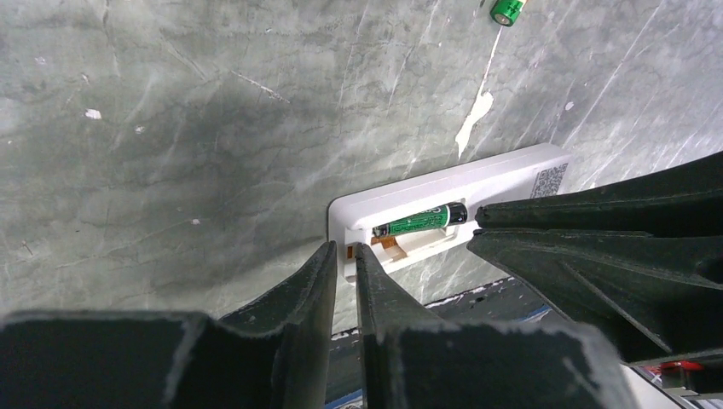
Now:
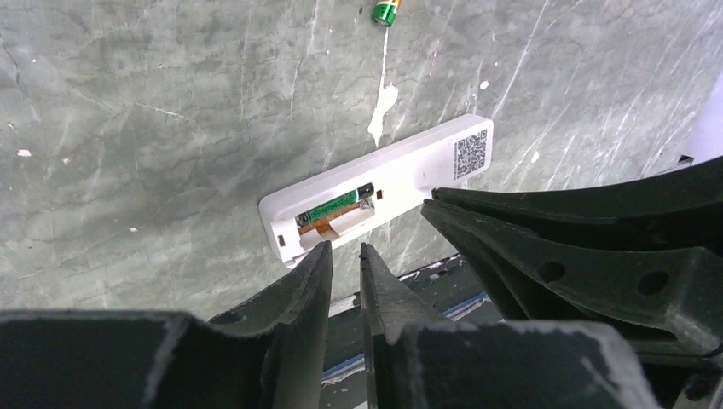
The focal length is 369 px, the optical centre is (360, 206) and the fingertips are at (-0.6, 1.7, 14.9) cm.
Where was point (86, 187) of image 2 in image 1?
[155, 165]
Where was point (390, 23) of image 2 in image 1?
[512, 22]
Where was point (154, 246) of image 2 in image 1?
[213, 243]
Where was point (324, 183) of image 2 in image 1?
[406, 194]
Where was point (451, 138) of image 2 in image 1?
[535, 167]
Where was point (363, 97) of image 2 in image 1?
[460, 101]
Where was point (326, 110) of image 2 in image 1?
[422, 110]
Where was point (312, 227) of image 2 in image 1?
[378, 240]
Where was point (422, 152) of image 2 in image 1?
[507, 178]
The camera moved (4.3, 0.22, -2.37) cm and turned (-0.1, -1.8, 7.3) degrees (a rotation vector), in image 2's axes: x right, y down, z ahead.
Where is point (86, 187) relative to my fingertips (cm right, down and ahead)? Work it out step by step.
In image 1: (155, 165)
Lens distortion: small
With the camera's turn undone = (155, 165) rotated by (0.1, 1.8, -7.3) degrees = (166, 190)
Shift in x = 166 - 86 = 80 px
Pixels from centre = 166 - 360 = -194 px
Depth = (focal length × move right - pixels from centre × move ahead) / shift = (369 × 4.3 - (-194) × (-2.37)) / 80 = (1586.7 - 459.78) / 80 = 1126.92 / 80 = 14.1 cm
Right of the camera = (x - centre x) × depth / focal length = (86 - 360) × 14.1 / 369 = -10.5 cm
Down from the camera = (y - centre y) × depth / focal length = (187 - 206) × 14.1 / 369 = -0.7 cm
Offset = (right, down, depth) - fingertips = (-10.5, -0.7, 14.1) - (-0.6, 1.7, 14.9) = (-9.9, -2.4, -0.8) cm
Between the fingers? no
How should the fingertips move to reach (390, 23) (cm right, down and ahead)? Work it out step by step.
In image 1: (512, 22)
Lens distortion: small
With the camera's turn undone = (512, 22) rotated by (0.1, 1.8, -7.3) degrees = (501, 0)
Shift in x = 501 - 390 = 111 px
Pixels from centre = 501 - 360 = 141 px
Depth = (focal length × move right - pixels from centre × move ahead) / shift = (369 × 4.3 - 141 × (-2.37)) / 111 = (1586.7 - (-334.17)) / 111 = 1920.87 / 111 = 17.3 cm
Right of the camera = (x - centre x) × depth / focal length = (390 - 360) × 17.3 / 369 = 1.4 cm
Down from the camera = (y - centre y) × depth / focal length = (23 - 206) × 17.3 / 369 = -8.6 cm
Offset = (right, down, depth) - fingertips = (1.4, -8.6, 17.3) - (-0.6, 1.7, 14.9) = (2.0, -10.3, 2.4) cm
Between the fingers? no
